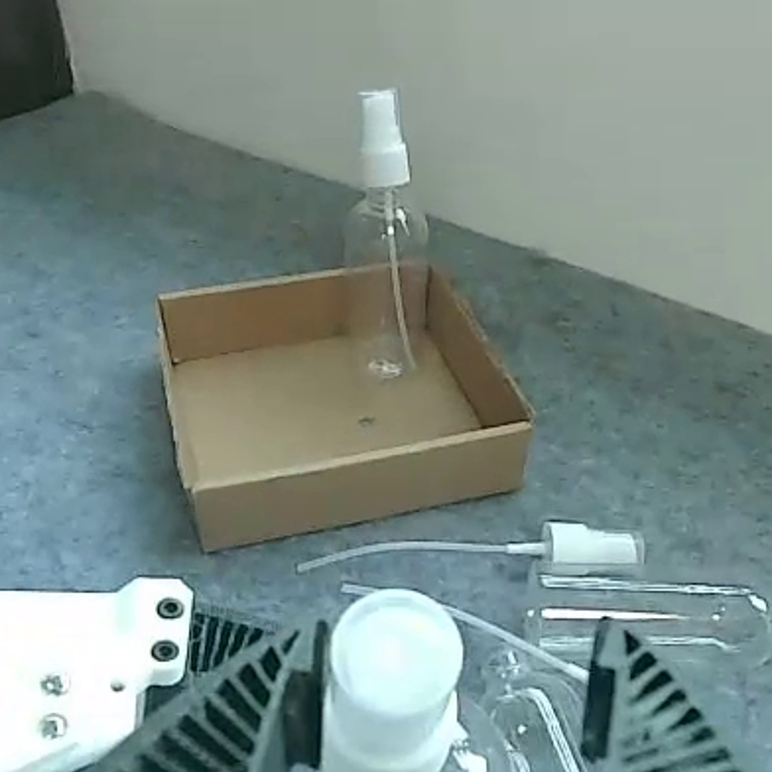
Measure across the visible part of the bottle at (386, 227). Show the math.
True span ~ 15.0 cm
Opposite edges: (386, 89), (386, 379)
Span in pixels = 379 - 89 = 290 px
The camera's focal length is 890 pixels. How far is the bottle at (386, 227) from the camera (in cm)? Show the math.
Distance from the camera = focal length * true span / span in pixels = 890 * 15.0 / 290 = 46.0 cm
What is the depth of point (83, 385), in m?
0.482
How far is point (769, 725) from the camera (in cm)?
33.9
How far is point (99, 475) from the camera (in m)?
0.431
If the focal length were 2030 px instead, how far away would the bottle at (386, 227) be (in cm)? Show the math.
Distance from the camera = focal length * true span / span in pixels = 2030 * 15.0 / 290 = 105.0 cm
